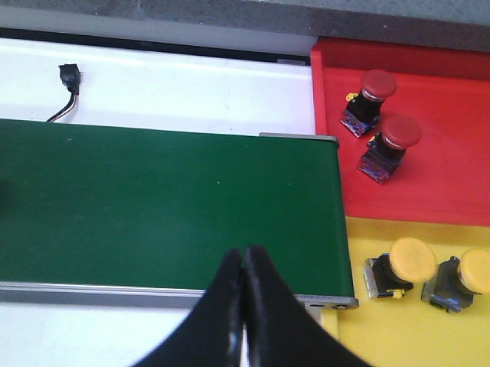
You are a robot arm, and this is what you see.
the yellow button at (412, 260) L/R ... Right.
the yellow button at (412, 260) camera distance ... 301 millimetres.
fingertip distance (the yellow tray at (406, 332)) ... 291 millimetres.
the red tray at (439, 185) sideways distance from gripper ... 215 millimetres right.
fingertips to the red tray at (439, 185) along approach axis ... 296 millimetres.
